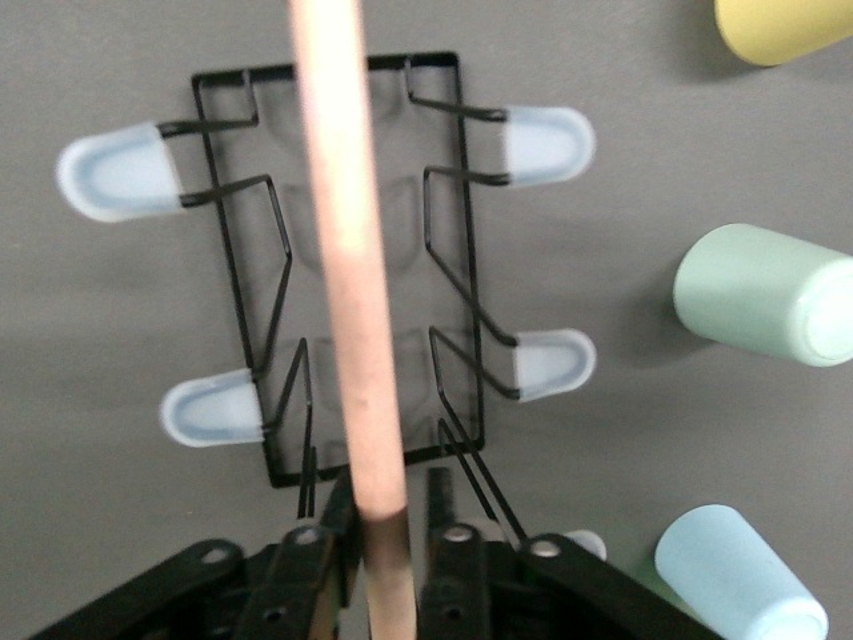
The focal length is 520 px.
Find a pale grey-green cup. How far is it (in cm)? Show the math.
Location: (756, 290)
Opposite edges: (755, 351), (785, 237)
Size in the image = √((785 − 755)² + (351 − 237)²) = 118 px
True size ≈ 6.5 cm
Distance = focal length × true size / size in the image = 520 × 6.5 / 118 = 28.6 cm
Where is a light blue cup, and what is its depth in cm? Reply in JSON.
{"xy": [715, 560], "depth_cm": 34.2}
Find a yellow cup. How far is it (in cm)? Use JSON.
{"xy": [768, 32], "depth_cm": 27.1}
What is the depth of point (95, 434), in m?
0.295
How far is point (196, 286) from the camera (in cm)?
28.3
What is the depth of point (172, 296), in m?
0.282
